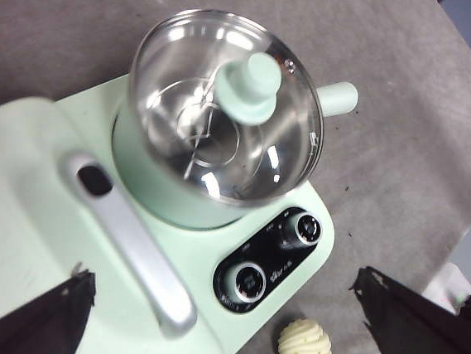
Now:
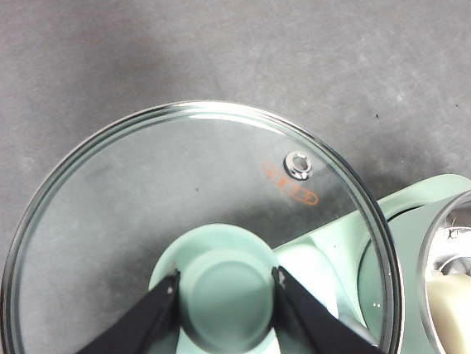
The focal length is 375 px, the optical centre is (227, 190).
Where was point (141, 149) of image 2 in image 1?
out of view
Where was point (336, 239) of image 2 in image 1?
[87, 105]
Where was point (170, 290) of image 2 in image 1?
on the gripper
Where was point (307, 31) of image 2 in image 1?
out of view
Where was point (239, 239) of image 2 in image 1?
moved
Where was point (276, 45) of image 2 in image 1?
out of view
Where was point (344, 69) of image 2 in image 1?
out of view
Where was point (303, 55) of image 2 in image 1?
out of view
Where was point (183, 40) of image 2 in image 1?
out of view
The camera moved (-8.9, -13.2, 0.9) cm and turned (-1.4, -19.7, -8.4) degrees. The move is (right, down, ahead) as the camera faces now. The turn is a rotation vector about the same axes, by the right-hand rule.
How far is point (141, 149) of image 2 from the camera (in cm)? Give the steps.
Same point in image 1: out of view, so can't triangulate
Estimated depth ≈ 38.4 cm
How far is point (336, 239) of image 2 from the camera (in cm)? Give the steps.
Same point in image 1: (87, 105)
Lens distortion: small
With the camera's turn undone = (87, 105) rotated by (1.4, 19.7, 8.4) degrees = (235, 91)
Parallax in y = 91 - 239 = -148 px
Pixels from centre = 91 - 190 = -99 px
Depth = (focal length * move down - pixels from centre * move ahead) / parallax = (375 * (-13.2) - (-99) * 0.9) / (-148) = (-4950 - (-89.1)) / (-148) = -4860.9 / (-148) = 32.8 cm
